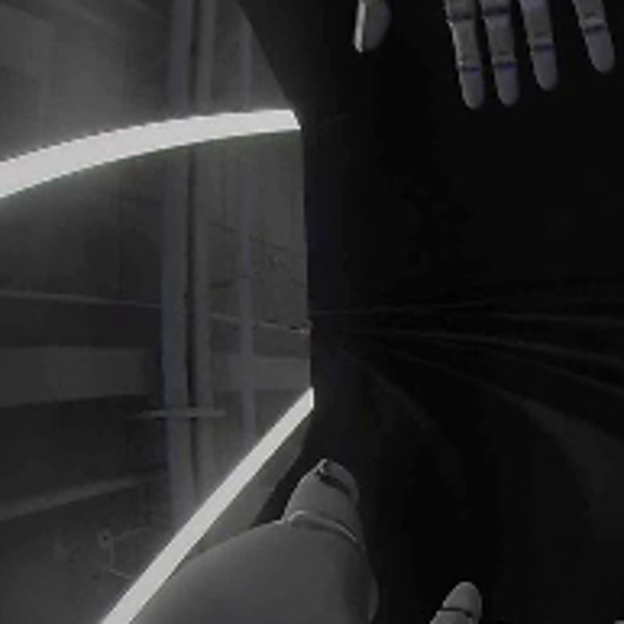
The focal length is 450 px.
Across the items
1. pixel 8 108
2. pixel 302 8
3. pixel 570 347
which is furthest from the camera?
pixel 8 108

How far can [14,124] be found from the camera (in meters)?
1.965

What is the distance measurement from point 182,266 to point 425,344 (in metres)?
1.684

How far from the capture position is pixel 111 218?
88.74 inches

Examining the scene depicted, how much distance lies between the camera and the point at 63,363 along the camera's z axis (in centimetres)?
184.7

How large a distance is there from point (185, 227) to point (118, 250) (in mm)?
408

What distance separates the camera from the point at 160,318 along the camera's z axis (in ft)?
7.901

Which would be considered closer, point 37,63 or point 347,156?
point 347,156

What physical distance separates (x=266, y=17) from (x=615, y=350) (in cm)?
118.9

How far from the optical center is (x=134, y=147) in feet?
5.328

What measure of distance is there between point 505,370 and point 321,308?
67.2cm

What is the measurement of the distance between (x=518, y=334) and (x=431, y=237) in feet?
1.155

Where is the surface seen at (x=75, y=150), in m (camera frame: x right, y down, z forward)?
(-0.807, -0.493, 1.455)

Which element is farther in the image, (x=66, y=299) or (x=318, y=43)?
(x=66, y=299)

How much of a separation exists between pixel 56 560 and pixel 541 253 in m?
2.222

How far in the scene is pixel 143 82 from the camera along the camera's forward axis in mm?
2668

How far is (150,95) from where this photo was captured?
2701 millimetres

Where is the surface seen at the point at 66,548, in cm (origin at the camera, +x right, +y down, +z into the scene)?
(-122.9, 83.5, 185.5)

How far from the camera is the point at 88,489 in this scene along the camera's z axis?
1.917m

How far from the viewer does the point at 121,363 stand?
2.065m

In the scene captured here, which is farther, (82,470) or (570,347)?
(82,470)

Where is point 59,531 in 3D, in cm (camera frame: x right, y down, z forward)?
(-124.3, 76.1, 184.3)

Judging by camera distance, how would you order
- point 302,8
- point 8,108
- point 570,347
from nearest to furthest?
point 570,347, point 302,8, point 8,108
